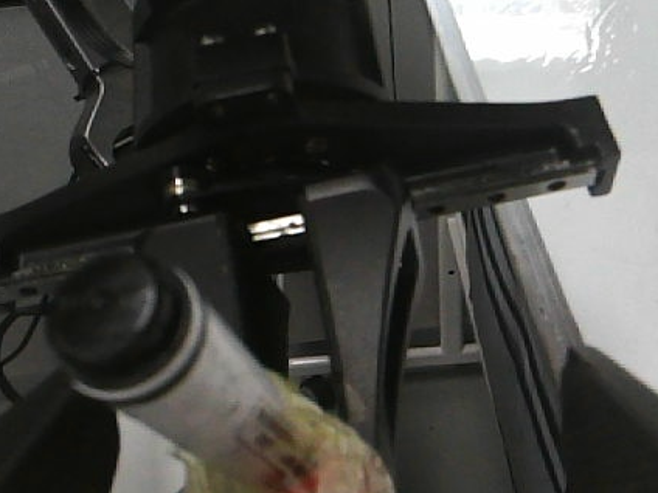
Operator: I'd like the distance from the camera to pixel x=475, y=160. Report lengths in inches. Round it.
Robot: It's about 7 in away.
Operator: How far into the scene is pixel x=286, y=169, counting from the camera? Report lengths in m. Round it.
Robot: 0.17 m.
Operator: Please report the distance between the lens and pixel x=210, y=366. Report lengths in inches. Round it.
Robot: Roughly 3 in from the viewpoint.
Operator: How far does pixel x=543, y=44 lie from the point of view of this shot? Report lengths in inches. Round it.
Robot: Maybe 20 in.
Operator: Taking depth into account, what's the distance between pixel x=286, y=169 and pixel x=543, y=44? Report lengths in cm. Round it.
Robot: 38 cm
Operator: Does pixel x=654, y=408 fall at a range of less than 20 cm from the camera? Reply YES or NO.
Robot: YES.
